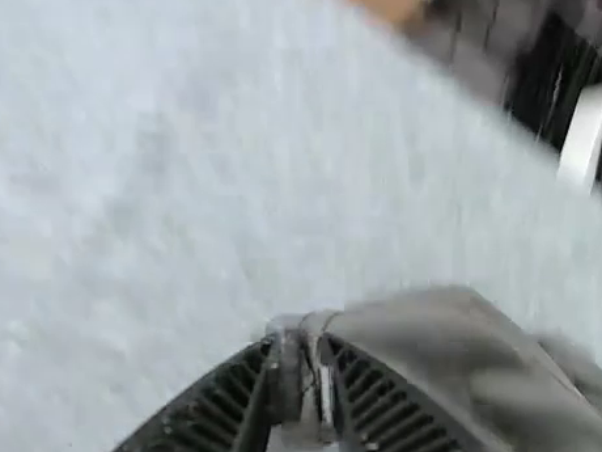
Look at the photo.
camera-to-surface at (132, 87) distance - 40 cm
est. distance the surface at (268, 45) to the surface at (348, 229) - 15 cm
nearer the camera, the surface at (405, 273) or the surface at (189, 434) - the surface at (189, 434)
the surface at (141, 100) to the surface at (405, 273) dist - 21 cm
